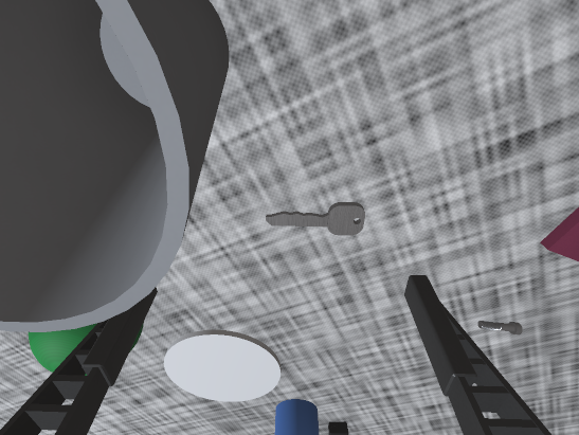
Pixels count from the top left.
Who's closer to the camera, the key at (332, 219) or the coaster at (222, 365)?
1) the key 2) the coaster
1)
Distance of the surface at (281, 33) from the lens?
1) 61 mm 2) 124 mm 3) 87 mm
2)
Say the depth of the cup at (66, 133).
1) 67 mm 2) 99 mm 3) 45 mm 4) 148 mm
2)
In terms of distance to the camera, which is greater: the surface at (255, 112) or the USB stick at (338, 433)?
1) the USB stick at (338, 433) 2) the surface at (255, 112)
1)
I need to know: is the bolt at (509, 326) over 100 mm from the camera?
1) No 2) Yes
2)
Depth estimate for the cylinder at (296, 434), please.
1) 163 mm 2) 104 mm 3) 255 mm
3)
Give me the range from the camera to the surface at (205, 433).
1) 316 mm 2) 51 mm 3) 172 mm 4) 93 mm
1)
What's the camera's distance to the surface at (320, 207)?
1) 287 mm 2) 100 mm 3) 485 mm 4) 170 mm
4)
